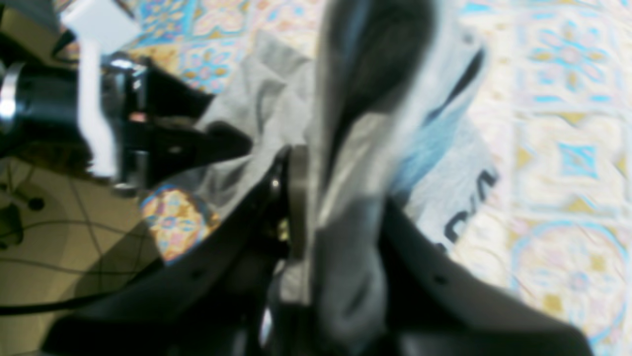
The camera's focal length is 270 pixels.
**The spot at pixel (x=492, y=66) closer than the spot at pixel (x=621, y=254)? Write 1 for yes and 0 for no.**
0

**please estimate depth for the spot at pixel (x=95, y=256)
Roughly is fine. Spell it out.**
one hundred four centimetres

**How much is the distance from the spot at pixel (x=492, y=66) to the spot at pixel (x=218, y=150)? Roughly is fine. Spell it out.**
twenty-five centimetres

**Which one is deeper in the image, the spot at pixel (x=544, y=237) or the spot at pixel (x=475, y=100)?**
the spot at pixel (x=475, y=100)

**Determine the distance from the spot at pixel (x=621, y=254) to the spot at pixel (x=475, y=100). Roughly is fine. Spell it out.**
fifteen centimetres

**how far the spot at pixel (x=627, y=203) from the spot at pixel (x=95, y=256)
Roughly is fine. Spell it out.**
one hundred forty centimetres

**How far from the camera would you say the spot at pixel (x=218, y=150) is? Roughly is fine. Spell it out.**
twenty-four centimetres

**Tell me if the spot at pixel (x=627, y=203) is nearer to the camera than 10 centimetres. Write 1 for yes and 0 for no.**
0

